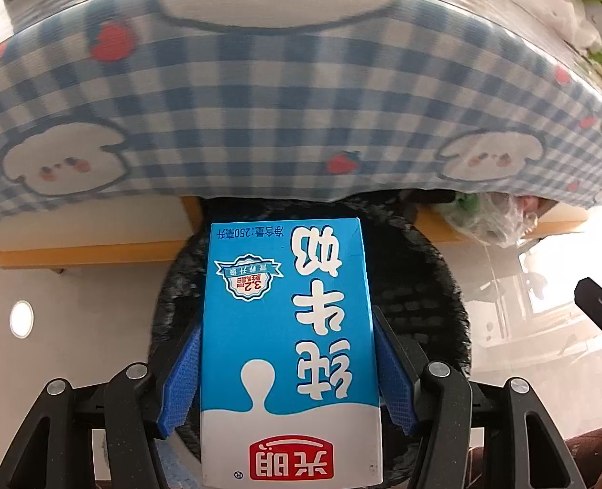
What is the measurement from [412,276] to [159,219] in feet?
0.897

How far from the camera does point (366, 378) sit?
92mm

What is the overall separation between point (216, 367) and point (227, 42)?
0.432ft

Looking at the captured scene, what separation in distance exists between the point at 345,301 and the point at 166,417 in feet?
0.238

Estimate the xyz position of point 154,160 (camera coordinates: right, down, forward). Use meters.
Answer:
(-0.093, -0.054, 0.166)

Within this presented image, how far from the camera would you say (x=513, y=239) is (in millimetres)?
371

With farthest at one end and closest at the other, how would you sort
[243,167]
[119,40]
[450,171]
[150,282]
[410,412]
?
[150,282], [450,171], [243,167], [119,40], [410,412]

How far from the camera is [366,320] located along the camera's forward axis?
103 millimetres

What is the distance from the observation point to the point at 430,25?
101mm

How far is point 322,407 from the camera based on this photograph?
8.8cm

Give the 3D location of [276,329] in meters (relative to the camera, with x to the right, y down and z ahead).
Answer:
(-0.008, 0.030, 0.101)

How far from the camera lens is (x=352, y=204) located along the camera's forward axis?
27.1 cm

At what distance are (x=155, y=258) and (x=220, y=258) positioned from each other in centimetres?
26.9

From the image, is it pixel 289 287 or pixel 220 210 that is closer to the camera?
pixel 289 287

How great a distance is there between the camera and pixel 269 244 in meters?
0.116

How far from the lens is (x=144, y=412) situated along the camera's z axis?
59 millimetres

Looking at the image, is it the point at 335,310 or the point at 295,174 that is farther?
the point at 295,174

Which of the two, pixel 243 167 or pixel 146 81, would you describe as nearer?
pixel 146 81

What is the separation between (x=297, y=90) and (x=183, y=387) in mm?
138

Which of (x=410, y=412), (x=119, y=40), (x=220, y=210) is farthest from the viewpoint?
(x=220, y=210)

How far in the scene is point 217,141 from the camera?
0.526 ft

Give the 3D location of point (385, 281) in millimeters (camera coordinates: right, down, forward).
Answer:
(96, 42, 324)

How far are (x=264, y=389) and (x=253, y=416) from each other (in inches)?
0.42
